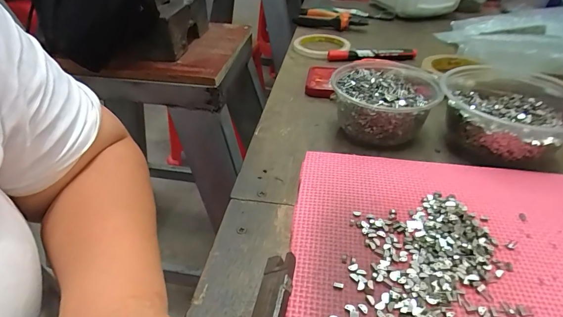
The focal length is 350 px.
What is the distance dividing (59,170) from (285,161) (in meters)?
0.195

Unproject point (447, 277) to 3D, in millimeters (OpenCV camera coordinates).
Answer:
(110, 78, 230)

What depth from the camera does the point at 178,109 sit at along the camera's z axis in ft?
2.147

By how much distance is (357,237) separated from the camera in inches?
10.30

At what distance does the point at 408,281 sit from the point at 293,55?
45.0 cm

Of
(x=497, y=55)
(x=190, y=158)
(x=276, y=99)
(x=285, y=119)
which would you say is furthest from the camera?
(x=190, y=158)

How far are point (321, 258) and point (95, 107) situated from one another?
211 mm

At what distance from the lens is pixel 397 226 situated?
0.872 feet

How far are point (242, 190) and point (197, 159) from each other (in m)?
0.410

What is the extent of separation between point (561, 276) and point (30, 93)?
36.4 centimetres

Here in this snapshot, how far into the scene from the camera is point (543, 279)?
0.234m

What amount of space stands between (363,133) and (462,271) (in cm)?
16.8

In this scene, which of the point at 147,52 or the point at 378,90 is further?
the point at 147,52

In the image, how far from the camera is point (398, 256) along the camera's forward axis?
0.245 meters

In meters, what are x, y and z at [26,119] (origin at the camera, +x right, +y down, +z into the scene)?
(-0.155, -0.024, 0.213)

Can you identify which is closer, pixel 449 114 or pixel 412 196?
pixel 412 196

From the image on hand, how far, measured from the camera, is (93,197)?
0.838ft

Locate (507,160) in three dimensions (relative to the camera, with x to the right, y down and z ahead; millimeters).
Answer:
(217, 2, 335)

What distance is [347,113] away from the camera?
36.4 cm

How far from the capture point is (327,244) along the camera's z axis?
10.12 inches

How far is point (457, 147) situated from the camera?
1.176ft

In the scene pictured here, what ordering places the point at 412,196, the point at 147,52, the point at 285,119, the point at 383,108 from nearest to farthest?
the point at 412,196
the point at 383,108
the point at 285,119
the point at 147,52

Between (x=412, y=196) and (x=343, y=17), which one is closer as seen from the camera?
(x=412, y=196)
